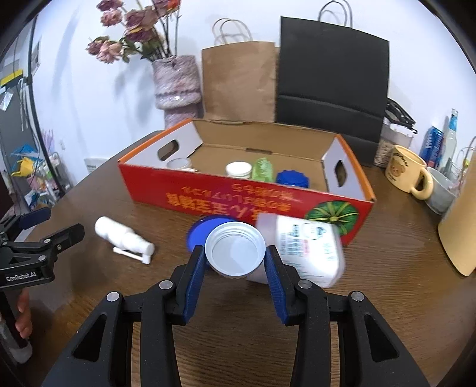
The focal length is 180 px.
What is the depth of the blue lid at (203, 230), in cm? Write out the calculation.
Real size ≈ 5.4 cm
Edges: (186, 244), (223, 215)
Size in pixels = √((223 − 186)² + (244 − 215)²) = 47 px
Distance from the camera = focal length × real size ÷ size in pixels = 180 × 5.4 ÷ 47 = 20.7 cm
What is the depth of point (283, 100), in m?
0.341
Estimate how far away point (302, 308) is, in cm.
6.3
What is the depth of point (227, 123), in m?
0.365
